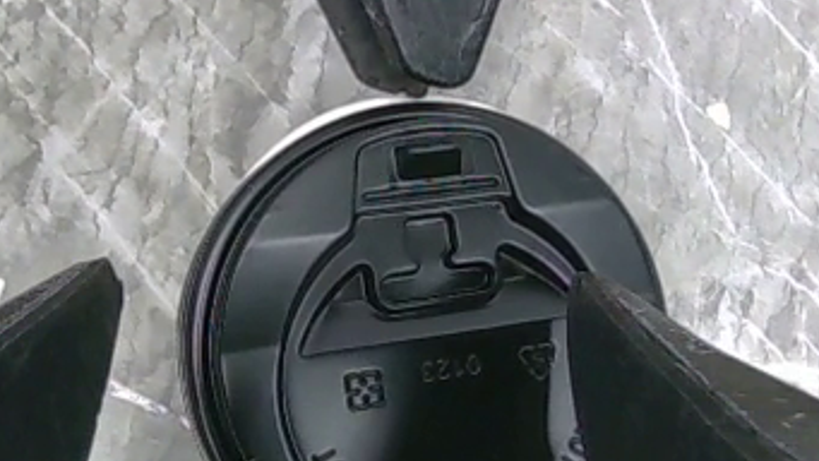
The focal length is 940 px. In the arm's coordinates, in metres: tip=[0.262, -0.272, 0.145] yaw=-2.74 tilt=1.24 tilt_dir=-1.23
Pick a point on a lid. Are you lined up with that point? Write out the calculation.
Lid: at (375, 385)
Where the gripper would land if lowered straight down: (337, 295)
Gap right in the picture ≈ 0.007 m
Gap up in the picture ≈ -0.013 m
Picture right, in the arm's axes = (cos(yaw), sin(yaw)) = (cos(-2.74), sin(-2.74)) = (-0.920, -0.391)
Picture up, in the arm's axes = (-sin(yaw), cos(yaw)) = (0.391, -0.920)
Move = gap right * picture right + gap up * picture up = 0.007 * (-0.920, -0.391) + (-0.013) * (0.391, -0.920) = (-0.012, 0.009) m
New position = tip + move = (0.262, -0.272) + (-0.012, 0.009) = (0.250, -0.263) m
Length of the move = sqrt((-0.012)^2 + 0.009^2) = 0.015 m
Lined up (within 0.02 m)? 0.015 < 0.02, so yes
